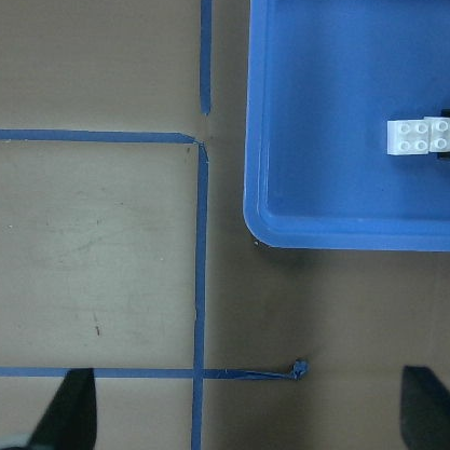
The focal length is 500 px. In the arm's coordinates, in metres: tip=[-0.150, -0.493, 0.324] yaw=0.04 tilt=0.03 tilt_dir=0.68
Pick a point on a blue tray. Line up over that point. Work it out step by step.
Blue tray: at (368, 37)
Going straight down, the gripper lands at: (218, 220)
Gap right in the picture ~ 0.144 m
Gap up in the picture ~ 0.170 m
Picture right, in the arm's axes = (cos(yaw), sin(yaw)) = (cos(0.04), sin(0.04)) = (0.999, 0.040)
Picture up, in the arm's axes = (-sin(yaw), cos(yaw)) = (-0.040, 0.999)
Move = gap right * picture right + gap up * picture up = 0.144 * (0.999, 0.040) + 0.170 * (-0.040, 0.999) = (0.137, 0.176) m
Target = tip + move = (-0.150, -0.493) + (0.137, 0.176) = (-0.013, -0.317) m
Length of the move = sqrt(0.137**2 + 0.176**2) = 0.223 m
Lined up before the move (within 0.02 m)? 0.223 >= 0.02, so no
